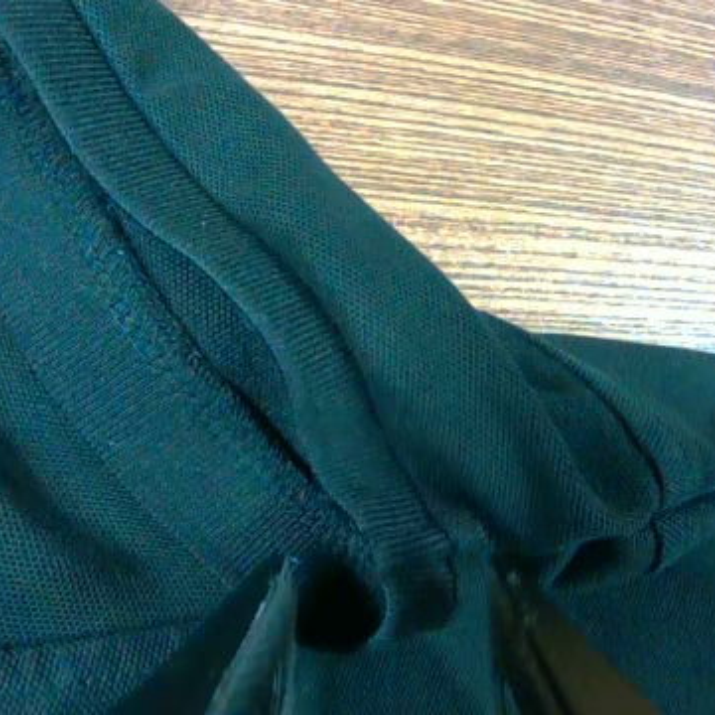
Prompt: Relative to where the hand is now, is the knit fabric at 138,380 left or right?
Response: left

Prompt: Ignoring left-right and up-down, how far ahead of the fingers along the tool axis is the knit fabric at 138,380? Give it in m.
Response: approximately 0.022 metres

